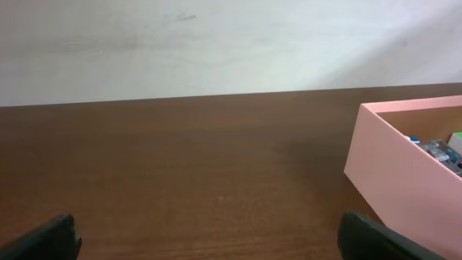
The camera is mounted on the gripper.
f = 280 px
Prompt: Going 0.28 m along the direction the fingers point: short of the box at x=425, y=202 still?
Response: No.

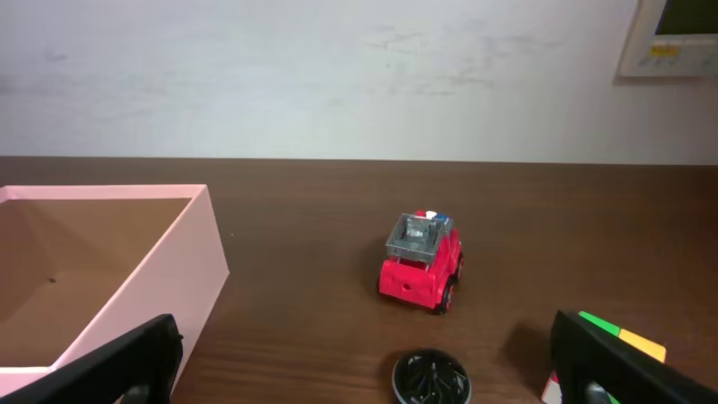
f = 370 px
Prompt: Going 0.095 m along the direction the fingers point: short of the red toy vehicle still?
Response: Yes.

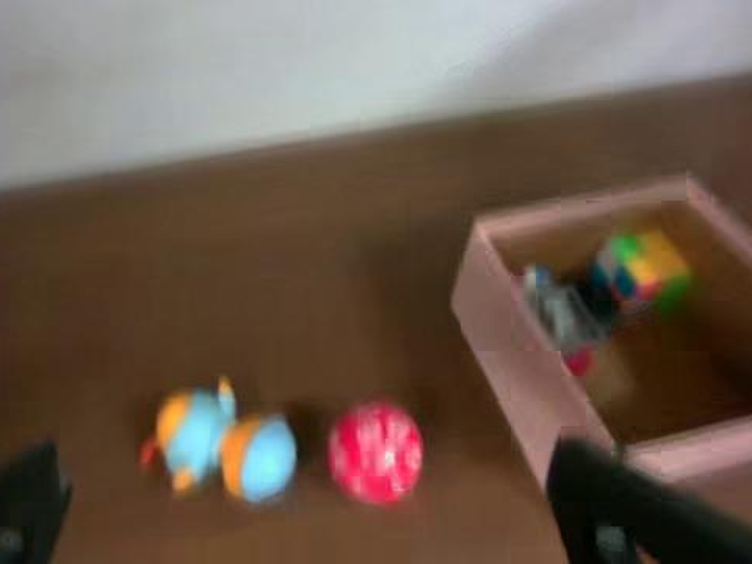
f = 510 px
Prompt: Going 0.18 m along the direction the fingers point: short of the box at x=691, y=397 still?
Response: Yes.

